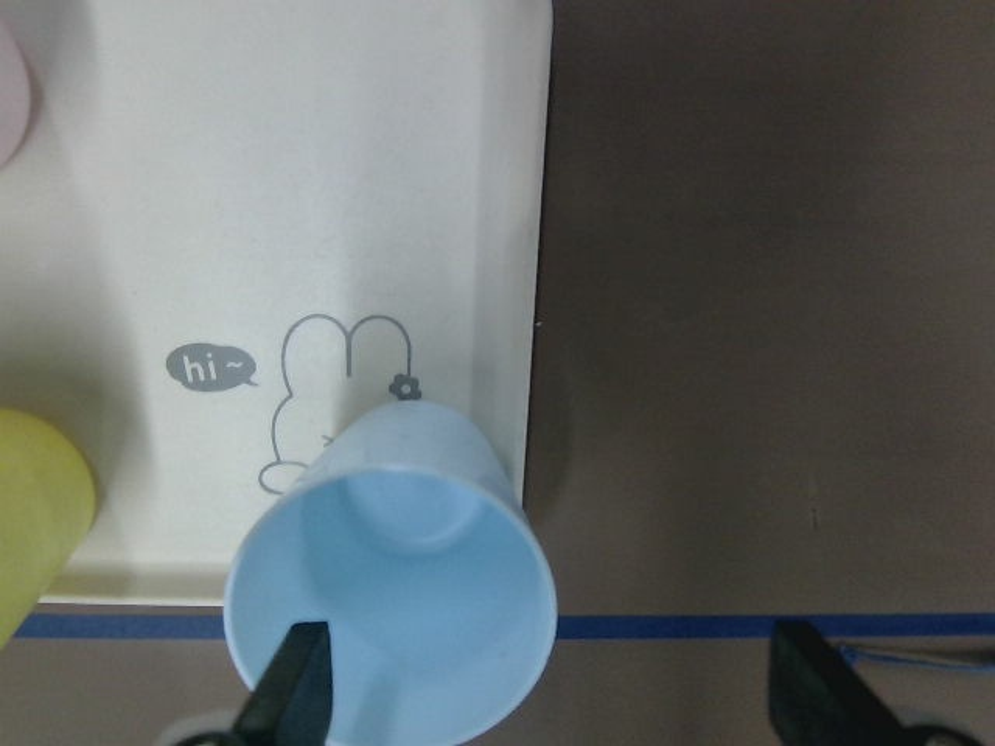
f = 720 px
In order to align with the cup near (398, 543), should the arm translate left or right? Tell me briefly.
Left, judging by the image.
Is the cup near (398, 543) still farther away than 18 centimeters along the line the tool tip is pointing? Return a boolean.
false
